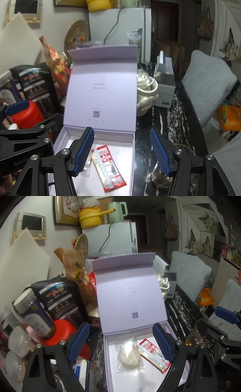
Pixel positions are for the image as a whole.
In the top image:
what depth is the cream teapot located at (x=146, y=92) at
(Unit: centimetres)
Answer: That's 32.9 centimetres.
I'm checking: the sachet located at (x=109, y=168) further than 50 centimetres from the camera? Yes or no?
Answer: no
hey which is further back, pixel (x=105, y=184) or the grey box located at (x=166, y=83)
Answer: The grey box located at (x=166, y=83) is further away.
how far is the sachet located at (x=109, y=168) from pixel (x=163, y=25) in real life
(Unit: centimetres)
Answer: About 388.6 centimetres.
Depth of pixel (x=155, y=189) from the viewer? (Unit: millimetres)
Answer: Roughly 208 millimetres.
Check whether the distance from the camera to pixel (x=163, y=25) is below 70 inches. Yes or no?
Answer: no
